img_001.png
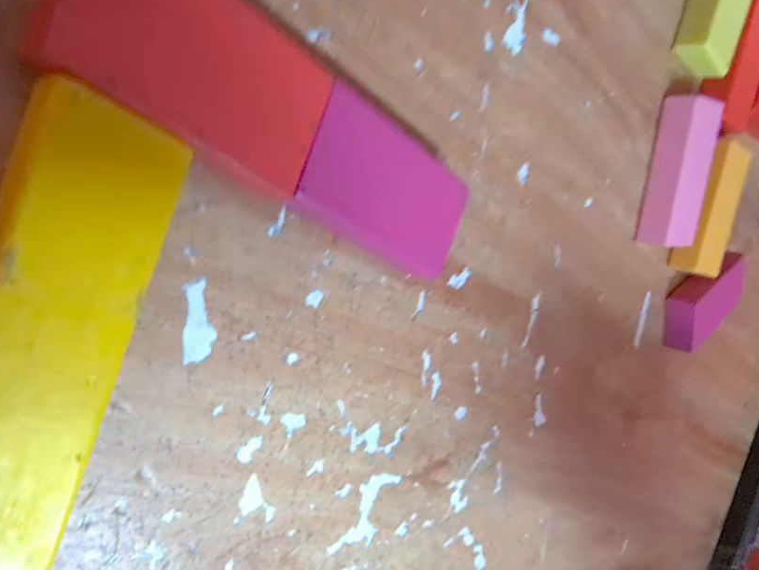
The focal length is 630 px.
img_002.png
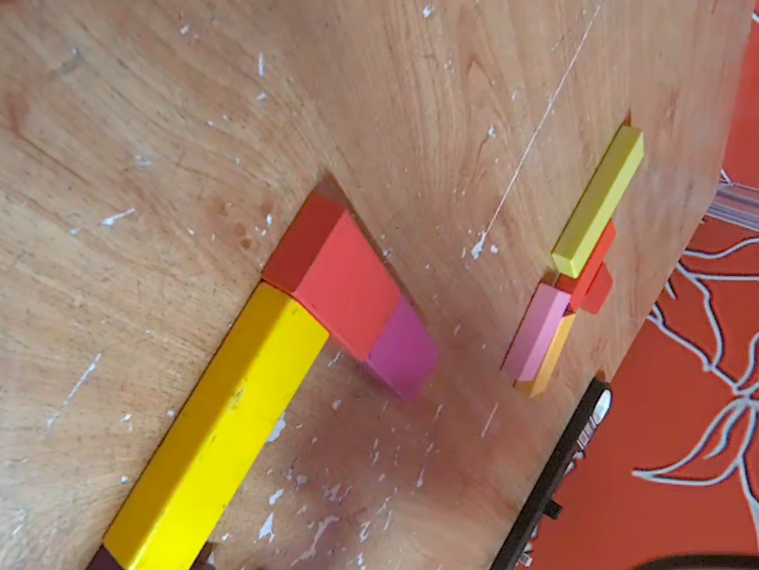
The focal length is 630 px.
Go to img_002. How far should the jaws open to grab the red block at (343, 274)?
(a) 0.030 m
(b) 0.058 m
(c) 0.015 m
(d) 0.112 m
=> (a) 0.030 m
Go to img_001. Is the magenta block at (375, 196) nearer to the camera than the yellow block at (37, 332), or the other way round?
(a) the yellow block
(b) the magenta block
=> (a) the yellow block
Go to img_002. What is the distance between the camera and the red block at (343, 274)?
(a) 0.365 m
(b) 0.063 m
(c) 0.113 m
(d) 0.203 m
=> (d) 0.203 m
